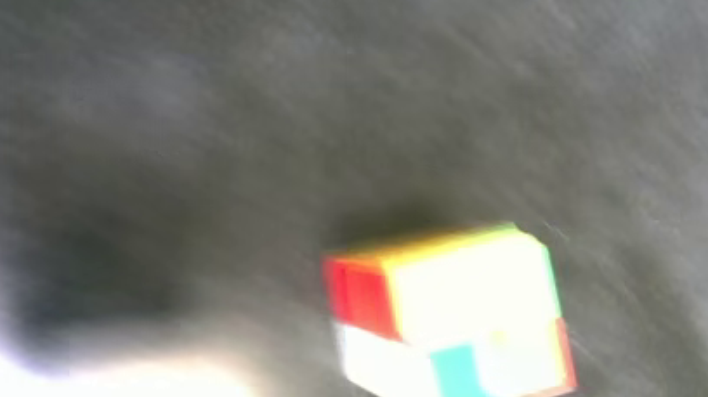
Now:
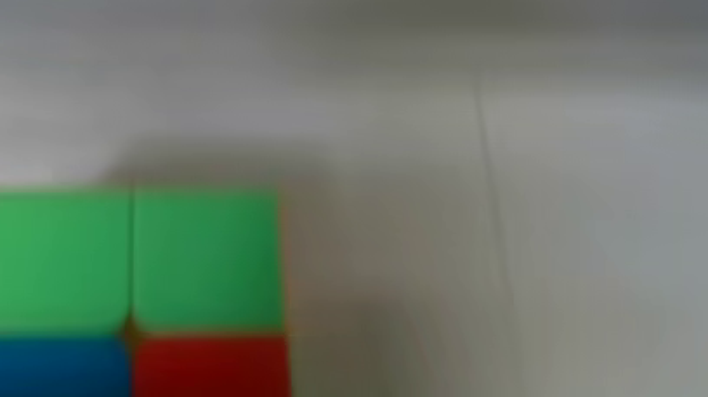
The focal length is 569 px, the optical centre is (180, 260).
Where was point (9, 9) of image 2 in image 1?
out of view
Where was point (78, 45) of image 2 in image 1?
out of view
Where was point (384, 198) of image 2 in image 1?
out of view
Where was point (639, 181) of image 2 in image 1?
out of view
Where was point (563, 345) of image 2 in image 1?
out of view
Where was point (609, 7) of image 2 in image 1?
out of view
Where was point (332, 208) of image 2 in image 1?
out of view
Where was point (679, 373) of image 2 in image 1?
out of view
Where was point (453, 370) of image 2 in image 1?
out of view
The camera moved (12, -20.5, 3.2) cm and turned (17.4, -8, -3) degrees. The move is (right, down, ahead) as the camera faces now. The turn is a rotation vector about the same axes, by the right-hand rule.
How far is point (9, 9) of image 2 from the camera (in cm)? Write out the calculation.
Same point in image 1: out of view, so can't triangulate
Depth by eye ≈ 18.8 cm
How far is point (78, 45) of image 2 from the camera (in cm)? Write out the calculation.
Same point in image 1: out of view, so can't triangulate
Depth by eye ≈ 18.6 cm
